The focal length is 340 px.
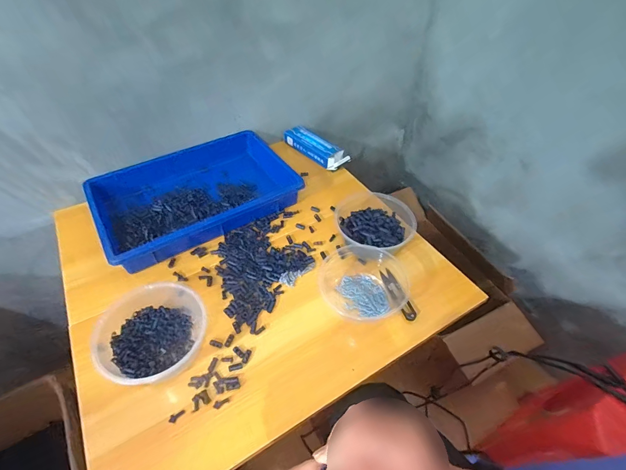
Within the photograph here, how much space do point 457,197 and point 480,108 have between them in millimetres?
281

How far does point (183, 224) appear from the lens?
646 mm

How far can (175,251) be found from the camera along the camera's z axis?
0.61 metres

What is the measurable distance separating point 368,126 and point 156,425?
0.89 metres

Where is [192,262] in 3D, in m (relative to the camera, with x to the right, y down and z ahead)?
(-0.216, 0.049, 0.601)

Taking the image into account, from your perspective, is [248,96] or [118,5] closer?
[118,5]

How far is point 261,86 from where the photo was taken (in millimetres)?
777

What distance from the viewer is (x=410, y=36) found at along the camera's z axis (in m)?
0.87

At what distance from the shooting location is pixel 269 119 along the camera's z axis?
0.83 meters

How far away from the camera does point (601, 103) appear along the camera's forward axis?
0.66 meters

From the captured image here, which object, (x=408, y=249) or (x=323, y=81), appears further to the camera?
(x=323, y=81)

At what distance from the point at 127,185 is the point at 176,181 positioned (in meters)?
0.10

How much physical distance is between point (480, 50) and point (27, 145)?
98.7 cm

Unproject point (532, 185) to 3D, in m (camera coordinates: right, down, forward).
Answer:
(0.545, -0.122, 0.837)

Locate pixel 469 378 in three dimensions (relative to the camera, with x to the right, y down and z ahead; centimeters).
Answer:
(37.4, 34.2, 80.6)

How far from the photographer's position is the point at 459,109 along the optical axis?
913mm

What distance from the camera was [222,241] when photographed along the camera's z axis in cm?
63.4

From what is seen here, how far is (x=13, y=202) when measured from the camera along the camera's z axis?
0.66 metres

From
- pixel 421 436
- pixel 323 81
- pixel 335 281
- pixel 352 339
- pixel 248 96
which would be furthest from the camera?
pixel 323 81

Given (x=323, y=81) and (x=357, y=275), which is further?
(x=323, y=81)

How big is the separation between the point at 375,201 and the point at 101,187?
552 millimetres

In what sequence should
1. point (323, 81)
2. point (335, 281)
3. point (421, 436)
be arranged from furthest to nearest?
point (323, 81), point (335, 281), point (421, 436)

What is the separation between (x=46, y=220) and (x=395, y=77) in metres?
0.92
